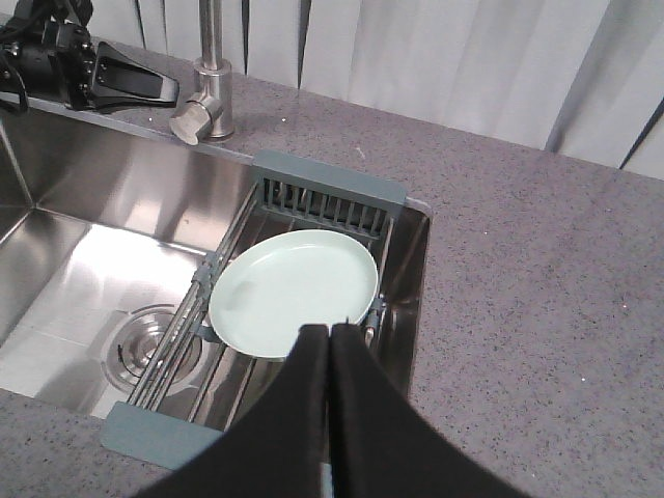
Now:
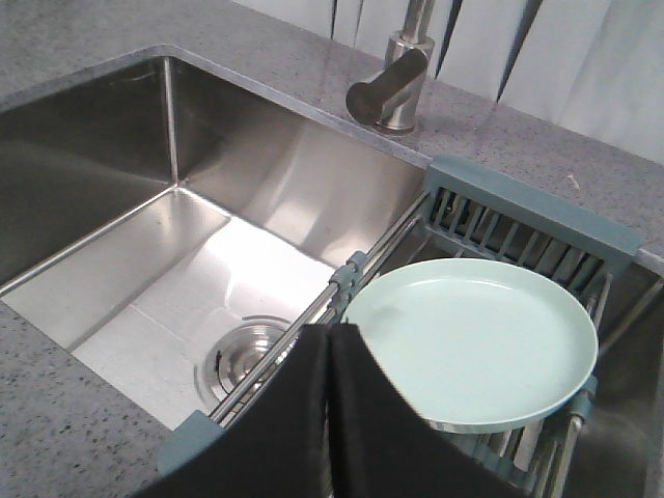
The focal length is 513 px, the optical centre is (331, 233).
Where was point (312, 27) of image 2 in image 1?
[125, 40]
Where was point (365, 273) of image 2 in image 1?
[220, 261]
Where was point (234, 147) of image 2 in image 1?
[81, 168]
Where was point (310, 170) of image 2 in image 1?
[157, 177]
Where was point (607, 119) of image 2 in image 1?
[380, 93]
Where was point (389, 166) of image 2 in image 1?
[222, 166]
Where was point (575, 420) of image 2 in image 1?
[369, 330]
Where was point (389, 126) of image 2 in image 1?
[213, 135]
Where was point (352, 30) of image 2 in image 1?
[162, 38]
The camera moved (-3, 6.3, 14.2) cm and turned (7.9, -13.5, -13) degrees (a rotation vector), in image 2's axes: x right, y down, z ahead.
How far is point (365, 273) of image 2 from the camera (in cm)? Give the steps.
In image 1: (220, 261)
Lens distortion: small
With the camera's turn undone = (220, 261) rotated by (-7.9, 13.5, 13) degrees = (330, 319)
Shift in y = 319 - 273 = 46 px
Pixels from centre = 319 - 233 = 86 px
Depth = (focal length × move down - pixels from centre × move ahead) / shift = (513 × 6.3 - 86 × 14.2) / 46 = (3231.9 - 1221.2) / 46 = 2010.7 / 46 = 43.7 cm
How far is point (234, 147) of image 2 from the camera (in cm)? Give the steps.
In image 1: (81, 168)
Lens distortion: small
With the camera's turn undone = (81, 168) rotated by (-7.9, 13.5, 13) degrees = (230, 204)
Shift in y = 204 - 147 = 57 px
Pixels from centre = 204 - 233 = -29 px
Depth = (focal length × move down - pixels from centre × move ahead) / shift = (513 × 6.3 - (-29) × 14.2) / 57 = (3231.9 - (-411.8)) / 57 = 3643.7 / 57 = 63.9 cm
